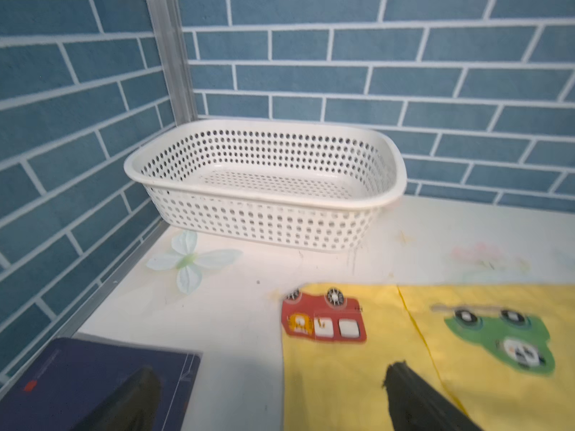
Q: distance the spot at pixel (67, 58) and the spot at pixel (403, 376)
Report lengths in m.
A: 0.393 meters
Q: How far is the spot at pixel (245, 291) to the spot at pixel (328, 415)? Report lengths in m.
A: 0.128 meters
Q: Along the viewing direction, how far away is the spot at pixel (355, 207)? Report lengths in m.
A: 0.250 meters
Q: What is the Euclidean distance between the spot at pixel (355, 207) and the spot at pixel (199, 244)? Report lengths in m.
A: 0.201 meters
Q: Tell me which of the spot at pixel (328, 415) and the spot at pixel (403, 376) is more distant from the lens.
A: the spot at pixel (328, 415)
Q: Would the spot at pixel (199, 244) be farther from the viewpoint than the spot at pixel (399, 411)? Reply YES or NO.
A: YES
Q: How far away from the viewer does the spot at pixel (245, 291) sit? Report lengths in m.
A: 0.257 meters
